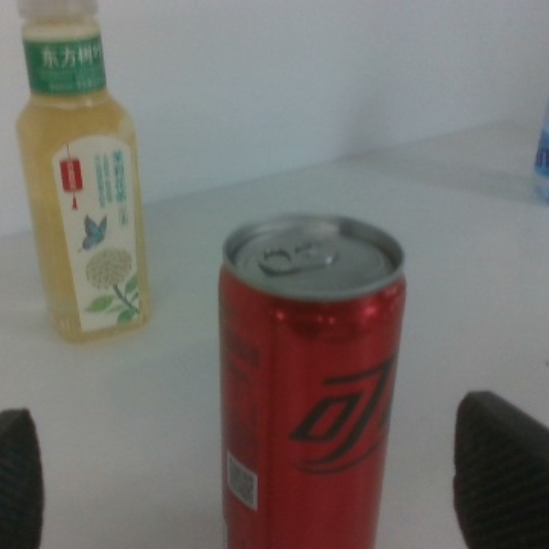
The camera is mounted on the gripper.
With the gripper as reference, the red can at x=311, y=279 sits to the right.
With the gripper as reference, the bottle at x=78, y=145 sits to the left.
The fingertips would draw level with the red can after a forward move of 8 cm.
